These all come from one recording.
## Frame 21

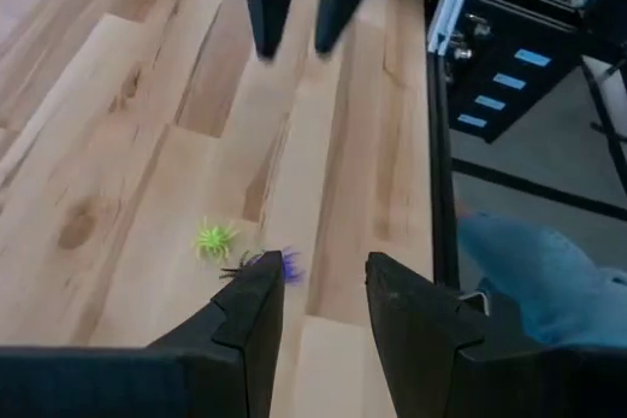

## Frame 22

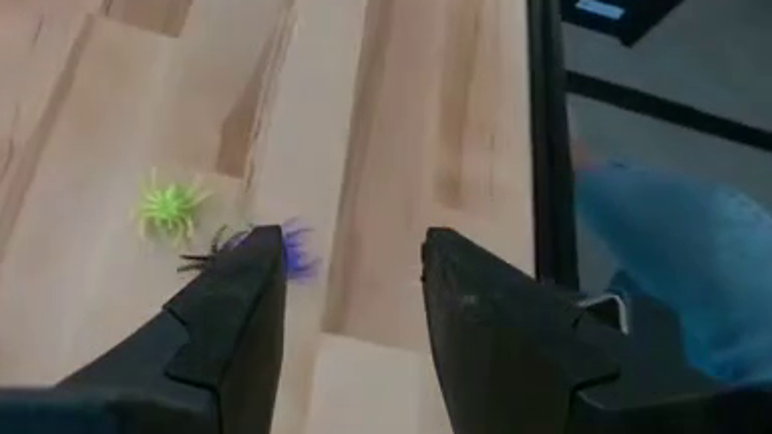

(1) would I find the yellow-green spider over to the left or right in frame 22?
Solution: left
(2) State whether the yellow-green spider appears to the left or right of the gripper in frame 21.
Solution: left
